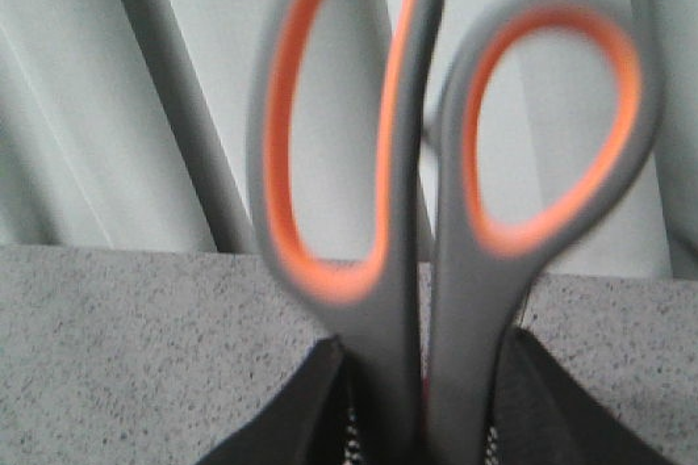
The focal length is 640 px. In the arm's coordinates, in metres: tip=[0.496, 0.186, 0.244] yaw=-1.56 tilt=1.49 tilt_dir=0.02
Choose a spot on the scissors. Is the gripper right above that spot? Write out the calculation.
Scissors: at (489, 259)
Going straight down, the gripper lands at: (429, 380)
Gap right in the picture ≈ 0.015 m
Gap up in the picture ≈ 0.000 m
Picture right, in the arm's axes = (cos(yaw), sin(yaw)) = (cos(-1.56), sin(-1.56)) = (0.011, -1.000)
Picture up, in the arm's axes = (-sin(yaw), cos(yaw)) = (1.000, 0.011)
Move = gap right · picture right + gap up · picture up = 0.015 · (0.011, -1.000) + 0.000 · (1.000, 0.011) = (0.000, -0.015) m
Target = tip + move = (0.496, 0.186) + (0.000, -0.015) = (0.496, 0.171) m
Length of the move = √(0.000² + (-0.015)²) = 0.015 m
Lined up (within 0.02 m)? 0.015 < 0.02, so yes
